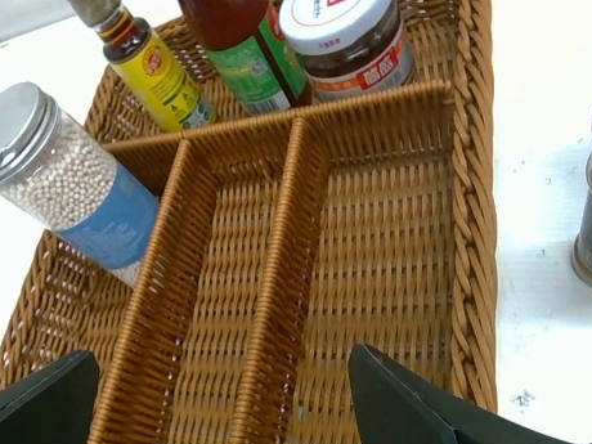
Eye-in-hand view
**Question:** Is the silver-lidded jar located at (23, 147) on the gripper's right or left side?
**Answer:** left

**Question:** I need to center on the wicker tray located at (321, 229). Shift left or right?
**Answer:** right

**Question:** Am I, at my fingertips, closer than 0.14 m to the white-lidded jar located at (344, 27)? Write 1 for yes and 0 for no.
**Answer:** 0

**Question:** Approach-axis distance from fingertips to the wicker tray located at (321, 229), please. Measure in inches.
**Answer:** 6.1

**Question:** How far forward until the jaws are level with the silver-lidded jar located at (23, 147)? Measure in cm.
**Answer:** 13.4

